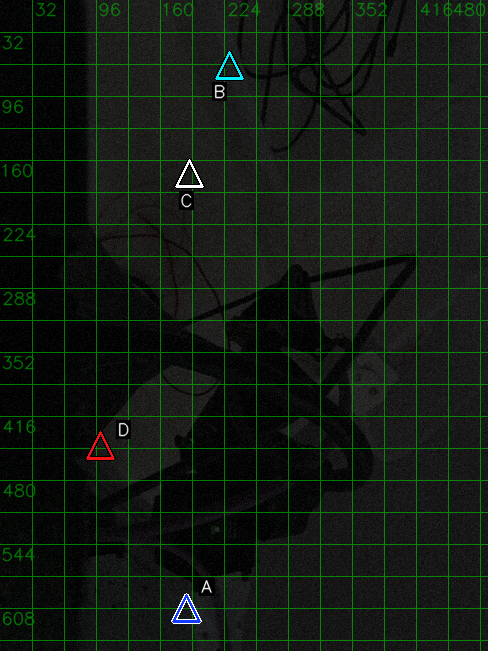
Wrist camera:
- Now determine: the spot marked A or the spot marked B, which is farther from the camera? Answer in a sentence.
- Of the spot marked A and the spot marked B, the one with the larger depth is the spot marked B.
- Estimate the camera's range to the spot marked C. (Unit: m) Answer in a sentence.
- From the viewpoint of this photo, the spot marked C is 0.576 metres away.
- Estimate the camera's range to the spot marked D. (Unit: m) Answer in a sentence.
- In this image, the depth of the spot marked D is roughly 0.662 metres.
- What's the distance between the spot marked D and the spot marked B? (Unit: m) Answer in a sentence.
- A straight line from the spot marked D to the spot marked B would be 0.511 metres long.
